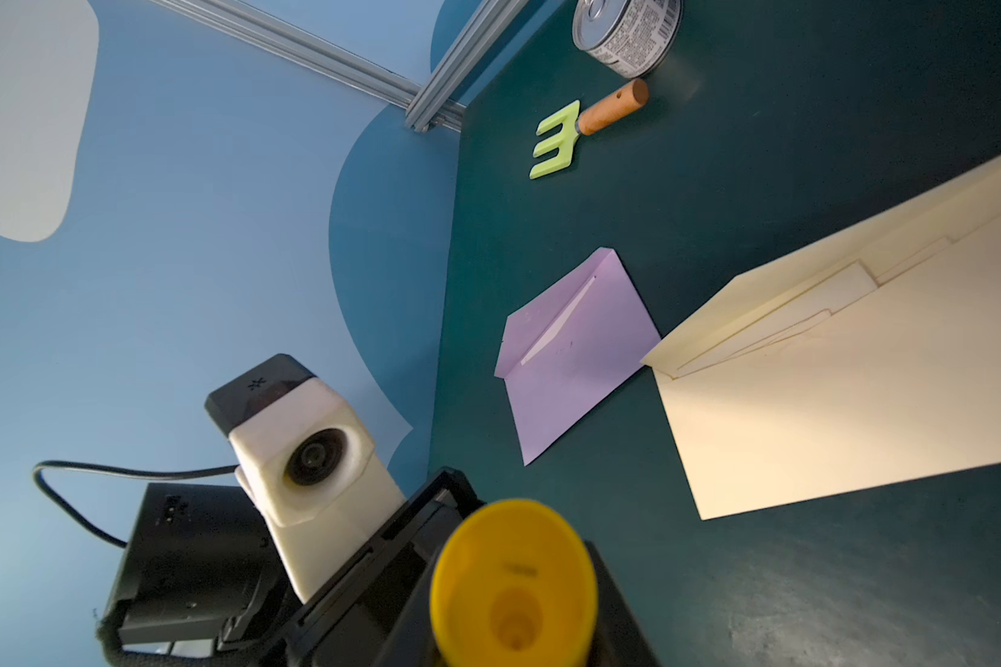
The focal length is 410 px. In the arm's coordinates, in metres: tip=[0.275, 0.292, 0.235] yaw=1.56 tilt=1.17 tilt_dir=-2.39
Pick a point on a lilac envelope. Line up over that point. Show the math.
Lilac envelope: pixel (581, 335)
Where the gripper would land: (887, 512)
Error right in the image ≈ -0.212 m
Error up in the image ≈ 0.138 m
Image right, in the arm's axes = (cos(yaw), sin(yaw)) = (cos(1.56), sin(1.56)) = (0.011, 1.000)
Image up, in the arm's axes = (-sin(yaw), cos(yaw)) = (-1.000, 0.011)
Move = error right · image right + error up · image up = -0.212 · (0.011, 1.000) + 0.138 · (-1.000, 0.011) = (-0.140, -0.210) m
New position = tip + move = (0.275, 0.292) + (-0.140, -0.210) = (0.135, 0.082) m
Distance to move = √((-0.140)² + (-0.210)²) = 0.252 m
Lined up before the move (within 0.02 m)? 0.252 ≥ 0.02, so no
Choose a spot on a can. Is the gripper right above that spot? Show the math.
Can: pixel (625, 31)
Where the gripper would land: (887, 512)
Error right in the image ≈ -0.090 m
Error up in the image ≈ 0.351 m
Image right, in the arm's axes = (cos(yaw), sin(yaw)) = (cos(1.56), sin(1.56)) = (0.011, 1.000)
Image up, in the arm's axes = (-sin(yaw), cos(yaw)) = (-1.000, 0.011)
Move = error right · image right + error up · image up = -0.090 · (0.011, 1.000) + 0.351 · (-1.000, 0.011) = (-0.352, -0.086) m
New position = tip + move = (0.275, 0.292) + (-0.352, -0.086) = (-0.077, 0.206) m
Distance to move = √((-0.352)² + (-0.086)²) = 0.362 m
Lined up (within 0.02 m)? 0.362 ≥ 0.02, so no
